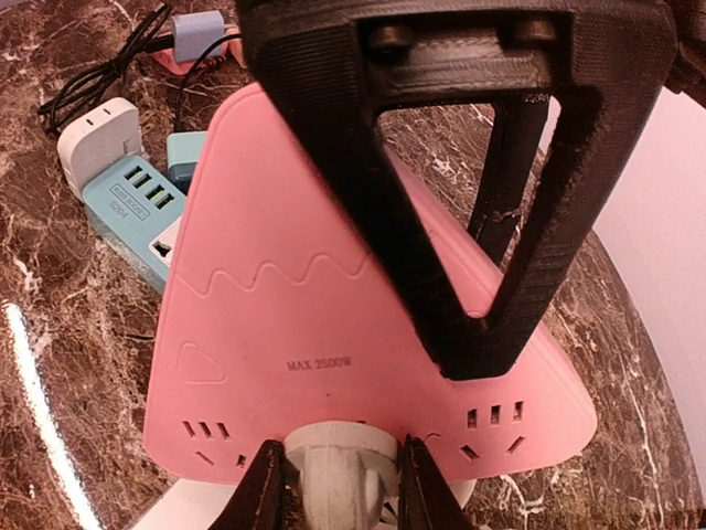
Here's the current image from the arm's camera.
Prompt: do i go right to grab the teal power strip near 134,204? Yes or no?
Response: No.

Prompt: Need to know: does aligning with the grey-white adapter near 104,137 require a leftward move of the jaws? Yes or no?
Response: Yes.

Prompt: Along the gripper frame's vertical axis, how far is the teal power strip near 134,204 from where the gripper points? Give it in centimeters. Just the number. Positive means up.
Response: 3.4

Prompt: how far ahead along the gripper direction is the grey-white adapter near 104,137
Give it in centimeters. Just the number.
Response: 13.6

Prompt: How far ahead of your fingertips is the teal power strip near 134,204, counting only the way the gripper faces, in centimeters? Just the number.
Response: 13.3

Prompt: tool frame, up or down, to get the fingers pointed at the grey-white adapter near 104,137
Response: up

